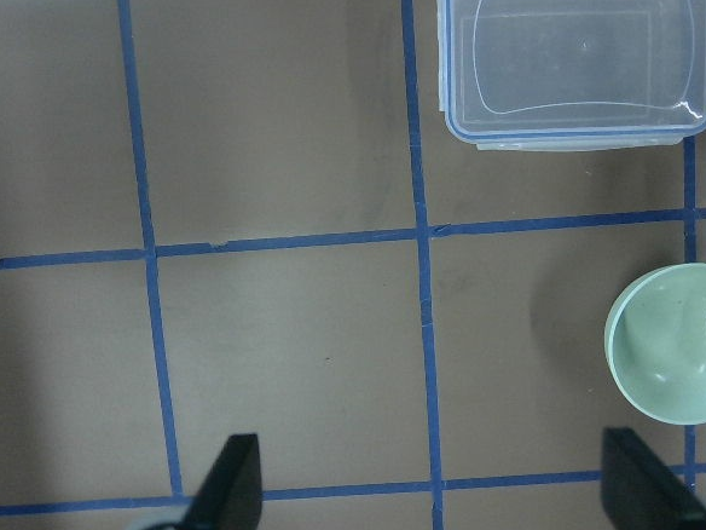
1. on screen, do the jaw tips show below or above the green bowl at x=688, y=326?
In the shot, the jaw tips are below the green bowl at x=688, y=326.
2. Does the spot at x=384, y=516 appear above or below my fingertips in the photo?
In the photo, the spot at x=384, y=516 is below the fingertips.
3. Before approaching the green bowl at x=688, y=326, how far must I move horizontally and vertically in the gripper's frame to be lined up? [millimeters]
Go 260mm to the right and 57mm down.
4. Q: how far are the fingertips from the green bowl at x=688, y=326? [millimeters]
Around 434mm to the green bowl.
